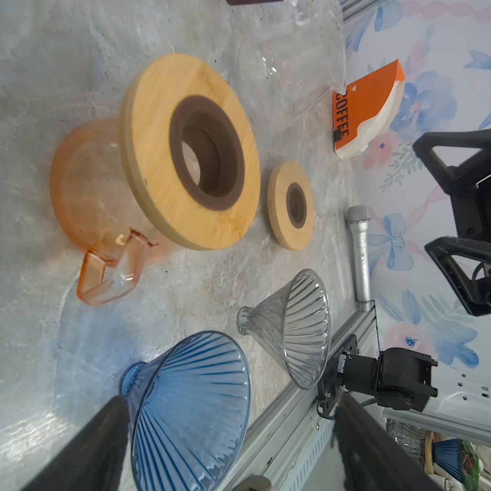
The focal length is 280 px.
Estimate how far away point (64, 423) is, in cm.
18.0
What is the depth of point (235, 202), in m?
0.171
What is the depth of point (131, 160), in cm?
12.1
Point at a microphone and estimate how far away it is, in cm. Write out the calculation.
Pixel: (358, 217)
Edge pixels: (357, 205), (359, 310)
Span in pixels = √((359 − 357)² + (310 − 205)²) = 105 px
Physical span ≈ 23.2 cm
Depth = focal length × physical span / span in pixels = 280 × 23.2 / 105 = 61.9 cm
